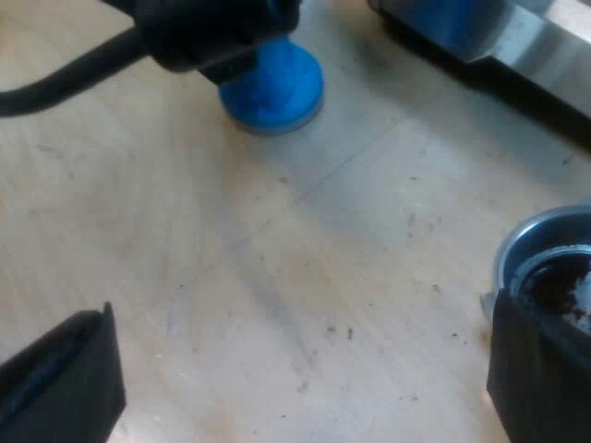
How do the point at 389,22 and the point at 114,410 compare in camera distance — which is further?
the point at 389,22

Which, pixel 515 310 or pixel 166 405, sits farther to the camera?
pixel 166 405

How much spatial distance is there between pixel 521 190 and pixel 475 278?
45 millimetres

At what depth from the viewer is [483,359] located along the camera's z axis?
0.197 meters

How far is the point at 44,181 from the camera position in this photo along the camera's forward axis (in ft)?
0.869

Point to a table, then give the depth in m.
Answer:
(277,277), 0.224 m

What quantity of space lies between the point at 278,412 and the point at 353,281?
56mm

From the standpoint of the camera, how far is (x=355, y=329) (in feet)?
0.684

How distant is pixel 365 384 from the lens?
0.648 feet

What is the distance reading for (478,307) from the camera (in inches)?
8.14

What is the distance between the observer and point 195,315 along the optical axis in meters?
0.220

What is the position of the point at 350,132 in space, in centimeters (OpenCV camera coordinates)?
(2.1, -4.5, 25.7)

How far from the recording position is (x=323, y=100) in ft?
0.884

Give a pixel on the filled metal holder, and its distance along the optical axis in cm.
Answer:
(526, 245), 18.1 cm

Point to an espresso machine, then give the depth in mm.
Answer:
[517, 46], 226 mm

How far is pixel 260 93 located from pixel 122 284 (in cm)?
10.1

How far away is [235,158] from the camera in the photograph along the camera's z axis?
0.258 m

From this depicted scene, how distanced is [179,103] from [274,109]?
0.055 meters

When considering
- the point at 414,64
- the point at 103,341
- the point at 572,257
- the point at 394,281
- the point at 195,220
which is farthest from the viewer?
the point at 414,64

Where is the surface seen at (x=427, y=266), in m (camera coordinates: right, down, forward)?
(0.048, 0.013, 0.218)
